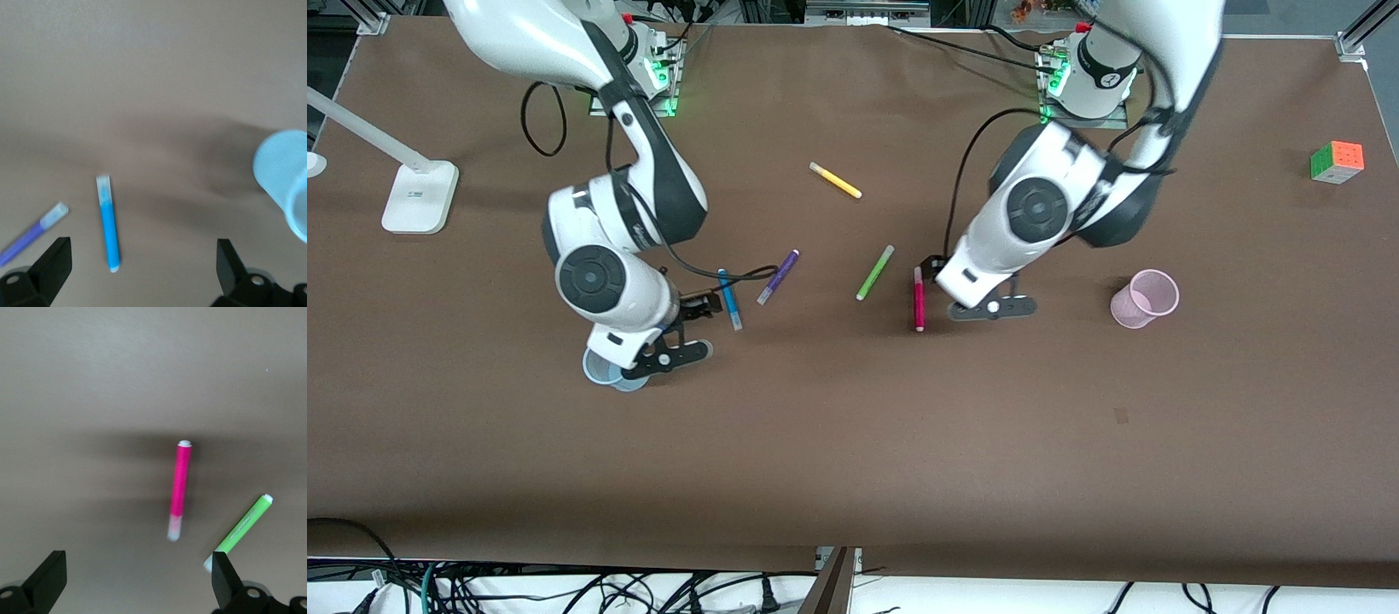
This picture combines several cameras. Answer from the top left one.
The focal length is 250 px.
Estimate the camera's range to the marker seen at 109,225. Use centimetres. 30.9 cm.
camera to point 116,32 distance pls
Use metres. 0.253 m.
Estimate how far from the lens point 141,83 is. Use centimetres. 26.7 cm.
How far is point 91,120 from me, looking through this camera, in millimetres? 281 mm.
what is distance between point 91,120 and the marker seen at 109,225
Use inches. 5.1 in.
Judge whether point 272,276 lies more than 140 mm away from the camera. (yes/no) Yes.
